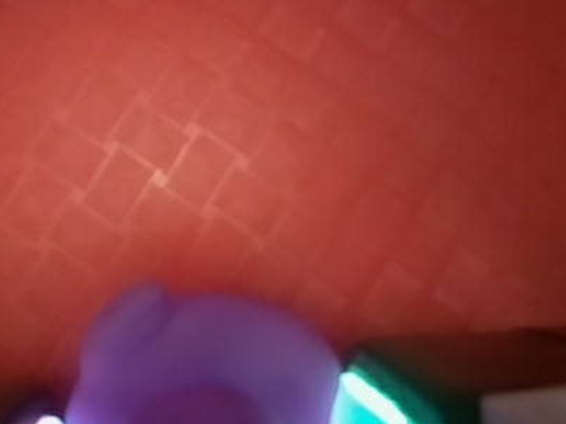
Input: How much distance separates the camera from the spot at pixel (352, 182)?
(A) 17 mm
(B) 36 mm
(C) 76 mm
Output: (C)
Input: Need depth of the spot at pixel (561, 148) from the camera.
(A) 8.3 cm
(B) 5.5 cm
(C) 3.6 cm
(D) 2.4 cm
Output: (A)
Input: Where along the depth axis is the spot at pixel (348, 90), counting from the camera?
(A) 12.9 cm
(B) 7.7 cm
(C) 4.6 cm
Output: (B)
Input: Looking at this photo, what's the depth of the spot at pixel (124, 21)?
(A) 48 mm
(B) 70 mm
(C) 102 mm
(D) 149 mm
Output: (B)
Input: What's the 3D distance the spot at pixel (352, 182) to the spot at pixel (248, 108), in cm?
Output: 2.0 cm.
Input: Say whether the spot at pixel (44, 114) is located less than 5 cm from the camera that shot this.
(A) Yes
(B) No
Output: (B)
